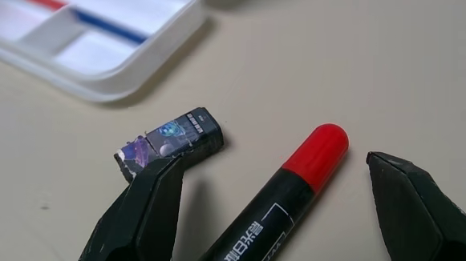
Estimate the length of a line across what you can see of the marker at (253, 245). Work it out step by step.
Actual size ≈ 1.8 cm
Opposite edges: (230, 225), (270, 260)
Apparent size = √((270 - 230)² + (260 - 225)²) = 53 px
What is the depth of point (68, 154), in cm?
13.5
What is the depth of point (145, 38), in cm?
16.8
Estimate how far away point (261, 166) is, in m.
0.13
